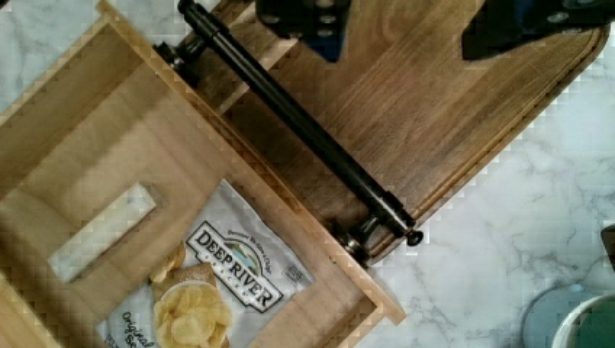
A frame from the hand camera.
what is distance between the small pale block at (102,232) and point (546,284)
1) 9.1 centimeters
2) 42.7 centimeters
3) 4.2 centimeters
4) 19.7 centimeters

2) 42.7 centimeters

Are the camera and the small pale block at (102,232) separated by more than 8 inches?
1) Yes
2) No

1) Yes

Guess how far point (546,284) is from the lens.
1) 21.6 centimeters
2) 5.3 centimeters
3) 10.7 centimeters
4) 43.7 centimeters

4) 43.7 centimeters

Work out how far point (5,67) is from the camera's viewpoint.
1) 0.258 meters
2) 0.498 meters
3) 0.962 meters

2) 0.498 meters

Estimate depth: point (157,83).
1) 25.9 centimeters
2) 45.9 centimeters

2) 45.9 centimeters

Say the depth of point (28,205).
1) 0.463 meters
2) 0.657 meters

1) 0.463 meters

